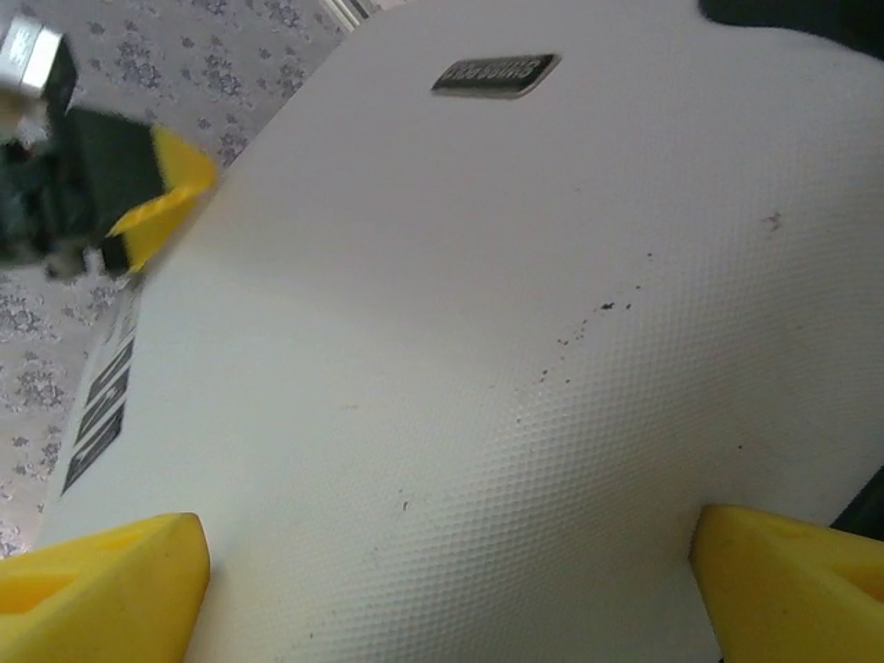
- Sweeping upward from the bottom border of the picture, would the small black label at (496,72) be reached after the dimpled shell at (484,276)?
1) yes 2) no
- 1
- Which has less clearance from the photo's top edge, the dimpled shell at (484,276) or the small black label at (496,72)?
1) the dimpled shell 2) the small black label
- 2
